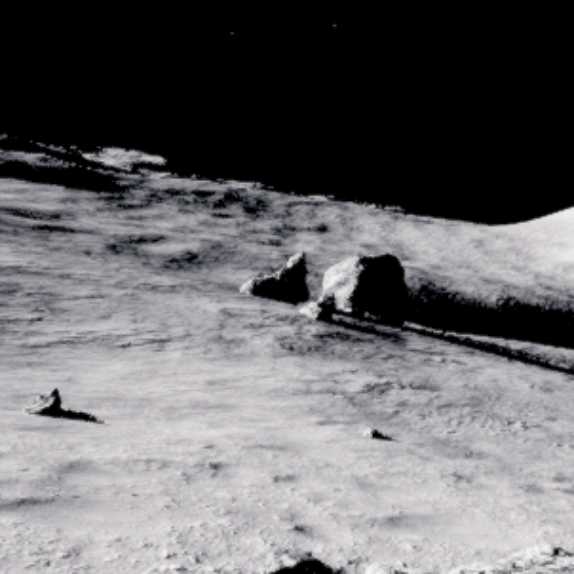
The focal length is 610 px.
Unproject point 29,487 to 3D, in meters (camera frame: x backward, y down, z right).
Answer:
(-6.36, 2.21, -2.84)

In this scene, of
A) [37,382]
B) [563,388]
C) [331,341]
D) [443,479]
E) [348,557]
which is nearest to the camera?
[348,557]

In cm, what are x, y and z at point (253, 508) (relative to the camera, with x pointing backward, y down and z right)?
(-700, 257, -42)

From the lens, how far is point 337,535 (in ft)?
20.9

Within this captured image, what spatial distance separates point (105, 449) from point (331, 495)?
3.42 metres

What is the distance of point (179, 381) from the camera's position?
1824 centimetres

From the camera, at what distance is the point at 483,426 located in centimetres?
1732

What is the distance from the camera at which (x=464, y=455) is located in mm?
12655

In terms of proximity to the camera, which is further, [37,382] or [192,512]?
[37,382]

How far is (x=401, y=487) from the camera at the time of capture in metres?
9.10

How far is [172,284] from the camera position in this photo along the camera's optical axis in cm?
4747

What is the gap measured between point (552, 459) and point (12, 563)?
1199 centimetres

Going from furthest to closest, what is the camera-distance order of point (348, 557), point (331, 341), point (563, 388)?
1. point (331, 341)
2. point (563, 388)
3. point (348, 557)

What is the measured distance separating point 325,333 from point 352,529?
29392mm

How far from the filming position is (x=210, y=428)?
12276 mm

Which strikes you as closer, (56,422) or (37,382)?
(56,422)

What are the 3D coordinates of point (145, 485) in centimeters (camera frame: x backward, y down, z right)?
(-728, 245, -176)

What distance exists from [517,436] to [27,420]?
12354 mm

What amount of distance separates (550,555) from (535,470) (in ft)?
21.3

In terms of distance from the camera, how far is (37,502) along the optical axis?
5.88 metres

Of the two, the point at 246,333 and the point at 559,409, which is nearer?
the point at 559,409

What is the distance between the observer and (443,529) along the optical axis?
23.4 ft

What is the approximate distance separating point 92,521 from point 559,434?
1537cm
